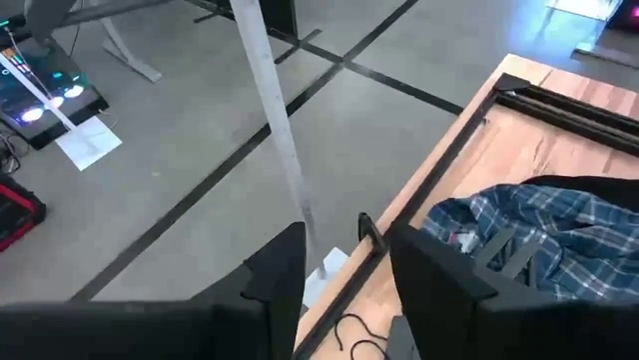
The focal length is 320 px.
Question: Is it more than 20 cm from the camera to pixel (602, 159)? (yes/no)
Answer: Yes.

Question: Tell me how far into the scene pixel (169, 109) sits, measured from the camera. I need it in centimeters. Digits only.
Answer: 189.5

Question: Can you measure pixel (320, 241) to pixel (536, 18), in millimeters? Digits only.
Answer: 2094

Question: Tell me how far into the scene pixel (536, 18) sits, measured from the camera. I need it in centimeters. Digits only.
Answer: 211.5

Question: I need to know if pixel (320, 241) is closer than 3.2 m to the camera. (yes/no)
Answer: Yes.

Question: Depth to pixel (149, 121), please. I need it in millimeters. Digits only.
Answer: 1844

